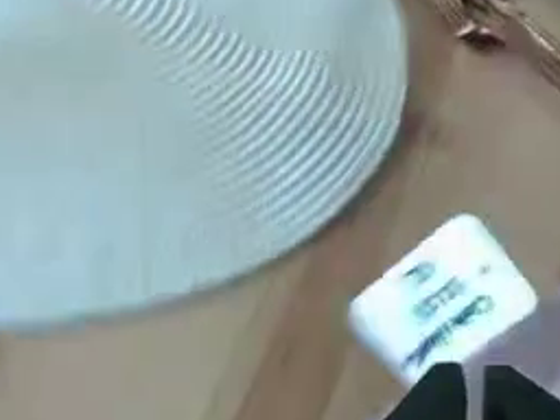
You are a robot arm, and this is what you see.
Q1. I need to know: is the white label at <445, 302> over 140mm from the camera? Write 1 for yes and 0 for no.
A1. 1

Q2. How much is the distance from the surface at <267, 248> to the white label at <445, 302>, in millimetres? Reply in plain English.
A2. They're about 105mm apart.

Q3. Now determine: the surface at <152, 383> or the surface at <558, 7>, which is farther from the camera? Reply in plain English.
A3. I'd go with the surface at <558, 7>.

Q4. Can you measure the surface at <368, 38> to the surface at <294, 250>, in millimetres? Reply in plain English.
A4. Approximately 147mm.

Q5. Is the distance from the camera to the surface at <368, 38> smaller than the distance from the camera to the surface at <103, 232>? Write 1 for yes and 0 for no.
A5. 0

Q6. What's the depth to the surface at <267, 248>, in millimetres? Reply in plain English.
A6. 294mm from the camera.

